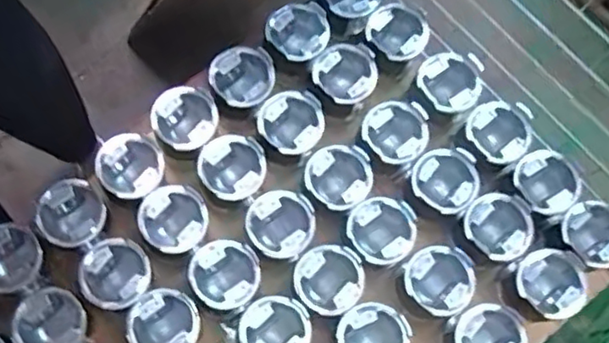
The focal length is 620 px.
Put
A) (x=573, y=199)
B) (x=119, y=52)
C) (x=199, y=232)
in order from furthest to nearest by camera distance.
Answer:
(x=119, y=52), (x=573, y=199), (x=199, y=232)

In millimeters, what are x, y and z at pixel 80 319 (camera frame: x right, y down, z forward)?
(-321, 211, 843)

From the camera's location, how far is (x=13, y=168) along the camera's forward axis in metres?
1.255

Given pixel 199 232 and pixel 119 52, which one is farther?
pixel 119 52

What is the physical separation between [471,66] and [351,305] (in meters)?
0.426

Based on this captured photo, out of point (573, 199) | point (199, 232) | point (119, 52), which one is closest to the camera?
point (199, 232)

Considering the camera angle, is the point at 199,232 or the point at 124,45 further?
the point at 124,45

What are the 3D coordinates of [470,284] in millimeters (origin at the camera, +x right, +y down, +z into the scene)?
(231, 164, 909)

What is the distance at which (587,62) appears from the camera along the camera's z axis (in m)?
0.890

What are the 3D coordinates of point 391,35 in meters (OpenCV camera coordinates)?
(0.135, -0.217, 1.064)

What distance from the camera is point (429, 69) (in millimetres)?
1035

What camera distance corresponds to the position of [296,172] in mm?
1070

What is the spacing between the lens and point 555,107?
972 millimetres

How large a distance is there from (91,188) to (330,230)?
35.5cm

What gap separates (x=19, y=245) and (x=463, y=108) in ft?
2.300

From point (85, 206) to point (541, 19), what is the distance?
0.695 metres

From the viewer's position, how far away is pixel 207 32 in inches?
66.27

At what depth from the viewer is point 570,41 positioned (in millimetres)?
889

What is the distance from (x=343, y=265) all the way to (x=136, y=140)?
1.179 feet

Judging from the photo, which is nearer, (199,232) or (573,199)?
(199,232)

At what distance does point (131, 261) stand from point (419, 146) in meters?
0.463

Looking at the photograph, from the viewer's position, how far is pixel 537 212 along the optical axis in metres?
0.966

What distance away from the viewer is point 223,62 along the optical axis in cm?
95.9
